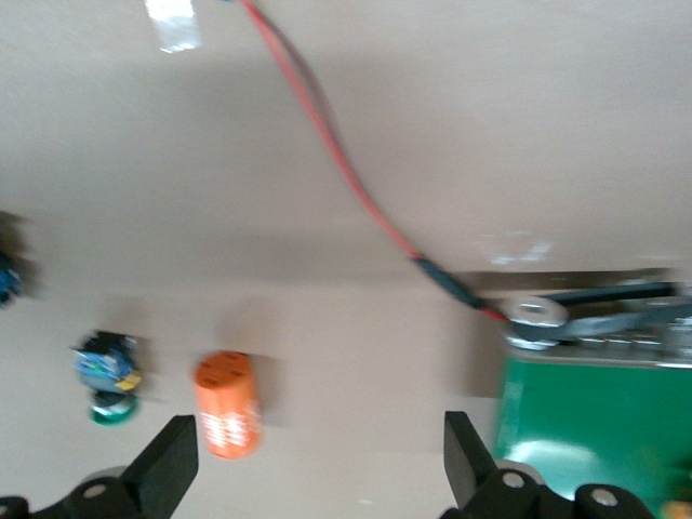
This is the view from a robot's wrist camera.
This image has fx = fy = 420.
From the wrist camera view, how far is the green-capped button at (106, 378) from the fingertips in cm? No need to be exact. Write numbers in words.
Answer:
twenty-six centimetres
